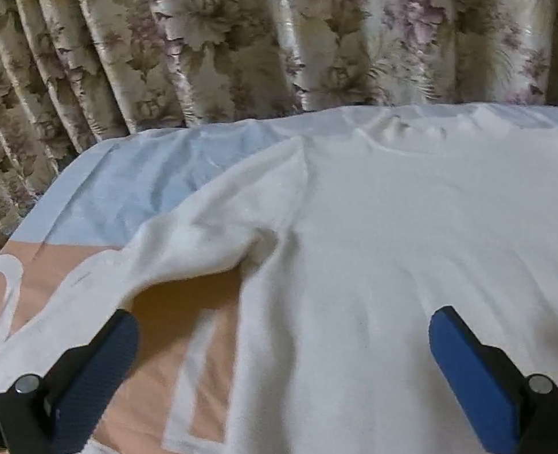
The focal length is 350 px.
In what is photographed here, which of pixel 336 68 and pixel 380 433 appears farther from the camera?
pixel 336 68

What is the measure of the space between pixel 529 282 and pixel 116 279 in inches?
13.34

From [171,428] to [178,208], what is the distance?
0.715 feet

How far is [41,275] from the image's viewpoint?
313 millimetres

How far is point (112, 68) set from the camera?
0.61 metres

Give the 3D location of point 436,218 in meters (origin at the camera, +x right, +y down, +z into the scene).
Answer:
(0.131, -0.005, 0.273)

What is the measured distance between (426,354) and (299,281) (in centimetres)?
10.5

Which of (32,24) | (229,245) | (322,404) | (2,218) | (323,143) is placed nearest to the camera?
(322,404)

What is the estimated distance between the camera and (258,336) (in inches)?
8.62

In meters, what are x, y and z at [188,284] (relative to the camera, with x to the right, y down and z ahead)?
(-0.072, 0.047, 0.277)

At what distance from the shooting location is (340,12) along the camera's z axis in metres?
0.56

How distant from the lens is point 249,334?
221 millimetres

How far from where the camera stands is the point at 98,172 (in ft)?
1.44

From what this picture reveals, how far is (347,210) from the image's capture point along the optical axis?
0.30 meters

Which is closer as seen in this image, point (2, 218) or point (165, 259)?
point (165, 259)

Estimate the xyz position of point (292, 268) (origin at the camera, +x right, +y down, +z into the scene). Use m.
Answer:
(0.010, 0.031, 0.263)

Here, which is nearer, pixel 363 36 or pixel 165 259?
pixel 165 259

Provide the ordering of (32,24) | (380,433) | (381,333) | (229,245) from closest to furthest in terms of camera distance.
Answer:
(380,433) → (381,333) → (229,245) → (32,24)

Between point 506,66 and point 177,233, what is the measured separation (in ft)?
2.08

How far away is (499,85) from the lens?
55.0 cm

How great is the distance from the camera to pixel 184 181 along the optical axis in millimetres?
390

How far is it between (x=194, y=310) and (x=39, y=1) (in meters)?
0.72

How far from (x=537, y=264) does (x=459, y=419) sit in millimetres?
136
